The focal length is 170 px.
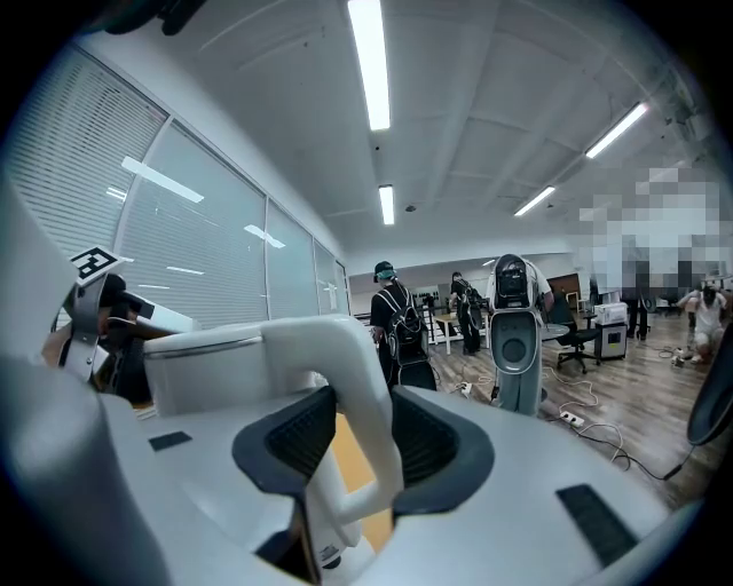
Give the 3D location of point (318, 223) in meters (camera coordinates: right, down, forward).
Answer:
(-0.764, -1.174, 2.563)

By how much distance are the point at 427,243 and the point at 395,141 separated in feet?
7.81

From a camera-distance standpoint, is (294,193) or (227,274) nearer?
(227,274)

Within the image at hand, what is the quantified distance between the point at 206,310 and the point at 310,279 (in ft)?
4.77

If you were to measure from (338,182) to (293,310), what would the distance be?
2.32 meters

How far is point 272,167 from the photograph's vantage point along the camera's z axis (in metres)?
1.36

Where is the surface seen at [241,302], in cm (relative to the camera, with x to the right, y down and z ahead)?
(-84.3, 3.2, 100.9)

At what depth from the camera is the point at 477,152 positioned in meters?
2.15

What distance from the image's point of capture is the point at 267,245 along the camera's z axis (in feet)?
4.37

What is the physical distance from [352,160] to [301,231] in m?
1.40

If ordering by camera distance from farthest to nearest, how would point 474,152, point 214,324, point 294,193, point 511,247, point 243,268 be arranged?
point 511,247 > point 474,152 > point 294,193 > point 243,268 > point 214,324

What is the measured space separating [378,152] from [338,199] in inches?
45.74

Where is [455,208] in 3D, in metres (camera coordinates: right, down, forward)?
(2.179, -2.210, 3.751)

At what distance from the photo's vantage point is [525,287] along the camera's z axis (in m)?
0.95

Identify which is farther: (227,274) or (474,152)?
(474,152)

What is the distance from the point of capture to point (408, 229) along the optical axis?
12.987 feet

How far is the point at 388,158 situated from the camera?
92.85 inches

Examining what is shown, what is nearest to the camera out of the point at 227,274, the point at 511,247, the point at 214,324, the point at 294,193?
the point at 214,324

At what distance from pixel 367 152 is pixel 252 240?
213.2 cm

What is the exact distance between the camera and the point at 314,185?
2.48m

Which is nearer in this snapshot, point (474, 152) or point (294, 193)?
point (294, 193)

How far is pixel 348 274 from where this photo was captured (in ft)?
13.70

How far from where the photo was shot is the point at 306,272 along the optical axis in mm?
2046
